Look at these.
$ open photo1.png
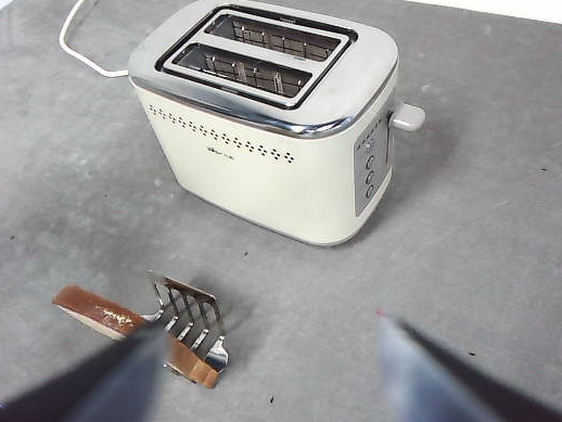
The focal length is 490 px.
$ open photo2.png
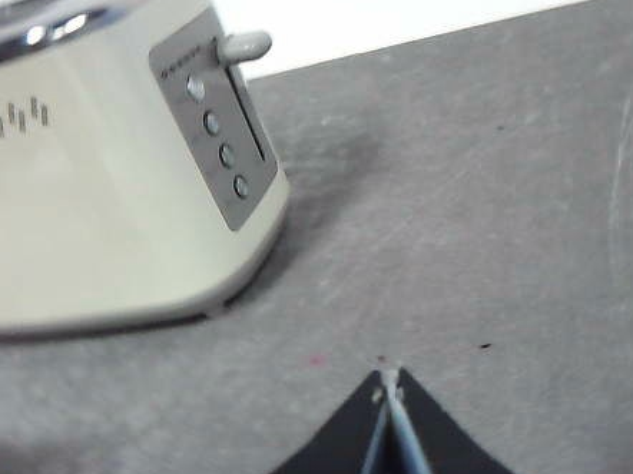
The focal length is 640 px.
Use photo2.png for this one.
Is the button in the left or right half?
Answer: Left.
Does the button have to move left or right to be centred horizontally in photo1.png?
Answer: Left.
